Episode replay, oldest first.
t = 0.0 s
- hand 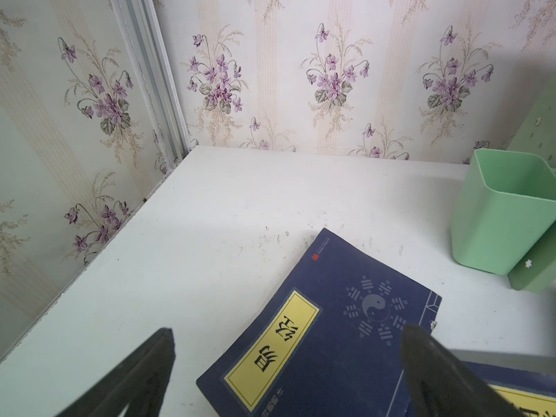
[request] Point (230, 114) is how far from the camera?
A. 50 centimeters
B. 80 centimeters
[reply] A. 50 centimeters
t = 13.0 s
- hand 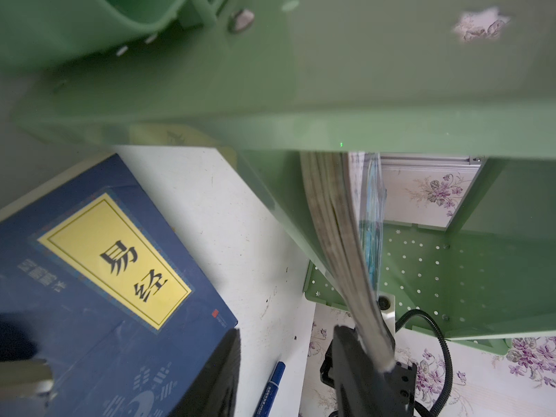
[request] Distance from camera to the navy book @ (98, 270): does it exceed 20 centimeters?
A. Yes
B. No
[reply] B. No
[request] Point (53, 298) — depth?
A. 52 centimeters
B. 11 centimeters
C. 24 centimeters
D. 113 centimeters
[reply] B. 11 centimeters
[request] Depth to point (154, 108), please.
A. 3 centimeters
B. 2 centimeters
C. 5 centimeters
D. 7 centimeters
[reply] D. 7 centimeters
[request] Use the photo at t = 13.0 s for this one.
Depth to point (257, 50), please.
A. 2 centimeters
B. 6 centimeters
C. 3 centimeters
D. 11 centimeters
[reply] B. 6 centimeters
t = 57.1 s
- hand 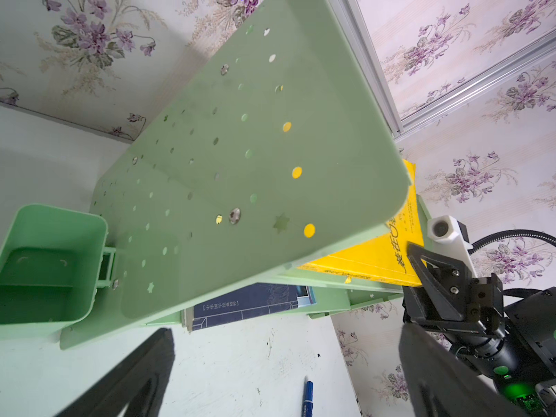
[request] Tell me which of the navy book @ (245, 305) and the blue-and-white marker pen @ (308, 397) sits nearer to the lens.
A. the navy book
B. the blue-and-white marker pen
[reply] A. the navy book
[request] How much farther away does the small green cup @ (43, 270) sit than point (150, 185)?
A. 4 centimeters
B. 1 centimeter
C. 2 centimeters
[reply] A. 4 centimeters
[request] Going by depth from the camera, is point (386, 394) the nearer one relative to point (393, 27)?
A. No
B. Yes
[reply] A. No
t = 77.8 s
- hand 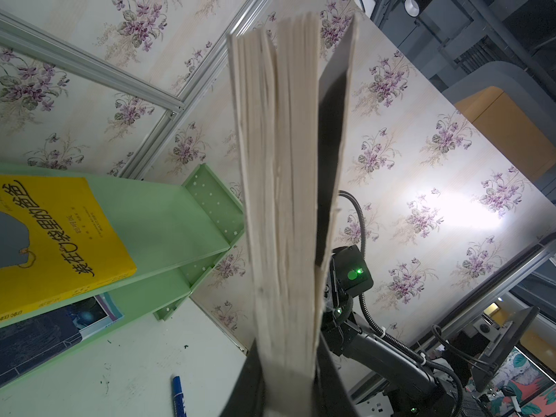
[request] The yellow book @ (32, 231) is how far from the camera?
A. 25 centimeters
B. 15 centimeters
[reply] A. 25 centimeters
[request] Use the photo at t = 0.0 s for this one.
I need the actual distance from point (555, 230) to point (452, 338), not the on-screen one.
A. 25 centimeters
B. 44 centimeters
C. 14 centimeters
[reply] C. 14 centimeters
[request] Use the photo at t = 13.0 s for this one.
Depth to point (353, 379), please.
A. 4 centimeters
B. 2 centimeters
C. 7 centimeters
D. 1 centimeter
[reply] C. 7 centimeters
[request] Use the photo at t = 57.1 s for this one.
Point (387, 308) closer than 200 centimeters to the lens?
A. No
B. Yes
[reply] B. Yes
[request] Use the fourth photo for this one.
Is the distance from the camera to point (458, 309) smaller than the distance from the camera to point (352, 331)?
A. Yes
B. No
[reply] B. No
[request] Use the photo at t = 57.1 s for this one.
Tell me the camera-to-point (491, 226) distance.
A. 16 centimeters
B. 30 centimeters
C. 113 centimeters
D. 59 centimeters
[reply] D. 59 centimeters
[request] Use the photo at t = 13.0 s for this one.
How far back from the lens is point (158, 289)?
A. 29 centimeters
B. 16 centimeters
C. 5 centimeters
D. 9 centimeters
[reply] B. 16 centimeters
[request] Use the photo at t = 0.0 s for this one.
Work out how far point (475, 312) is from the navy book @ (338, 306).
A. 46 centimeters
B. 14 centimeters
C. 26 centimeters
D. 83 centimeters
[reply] B. 14 centimeters
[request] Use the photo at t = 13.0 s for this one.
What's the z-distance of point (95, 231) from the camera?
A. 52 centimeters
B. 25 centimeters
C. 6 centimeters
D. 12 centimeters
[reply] D. 12 centimeters
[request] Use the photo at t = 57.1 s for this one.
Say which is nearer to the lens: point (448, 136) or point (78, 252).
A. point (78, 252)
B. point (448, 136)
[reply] A. point (78, 252)
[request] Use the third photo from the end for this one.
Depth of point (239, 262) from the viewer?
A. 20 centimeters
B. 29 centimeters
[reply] B. 29 centimeters
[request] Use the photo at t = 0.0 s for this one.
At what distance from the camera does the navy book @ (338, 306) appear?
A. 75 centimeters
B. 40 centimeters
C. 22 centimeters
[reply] C. 22 centimeters
